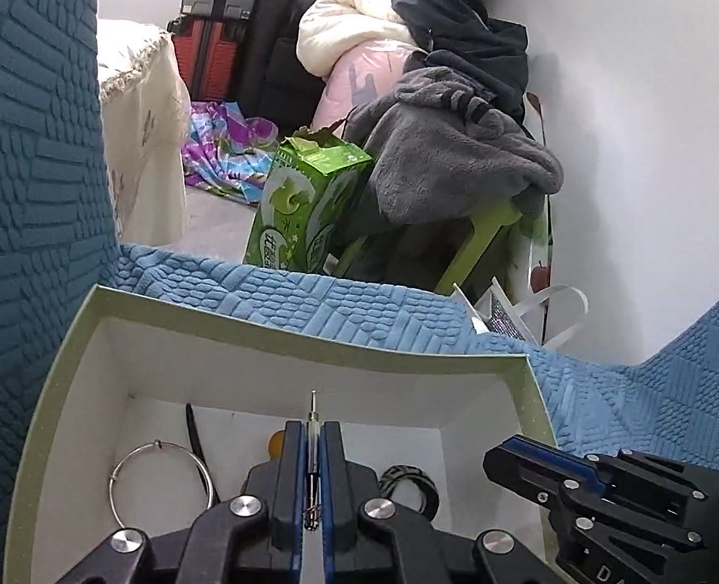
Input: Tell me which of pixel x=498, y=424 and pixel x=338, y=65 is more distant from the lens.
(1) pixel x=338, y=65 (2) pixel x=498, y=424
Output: (1)
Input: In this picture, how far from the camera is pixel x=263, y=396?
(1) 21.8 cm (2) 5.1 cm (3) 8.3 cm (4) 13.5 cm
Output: (1)
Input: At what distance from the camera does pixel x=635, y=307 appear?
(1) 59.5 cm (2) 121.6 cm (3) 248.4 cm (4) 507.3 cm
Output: (1)
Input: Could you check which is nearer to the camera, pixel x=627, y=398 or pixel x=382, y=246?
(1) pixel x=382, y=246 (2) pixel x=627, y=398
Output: (2)
